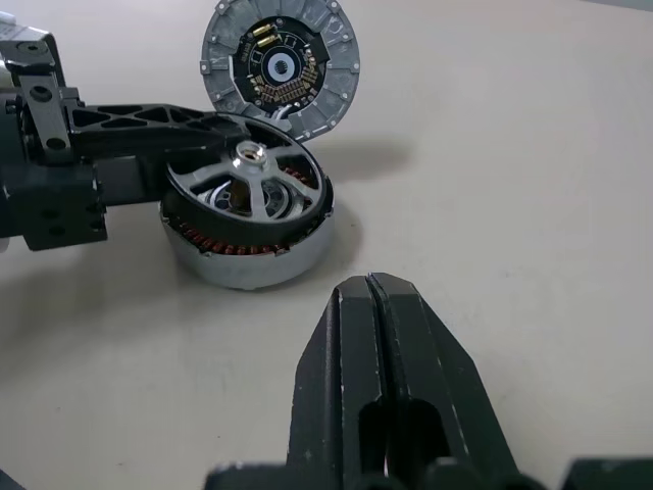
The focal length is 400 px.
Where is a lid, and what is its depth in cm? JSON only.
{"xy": [280, 63], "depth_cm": 23.0}
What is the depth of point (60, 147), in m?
0.151
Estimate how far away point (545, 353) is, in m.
0.182
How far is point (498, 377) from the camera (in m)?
0.174
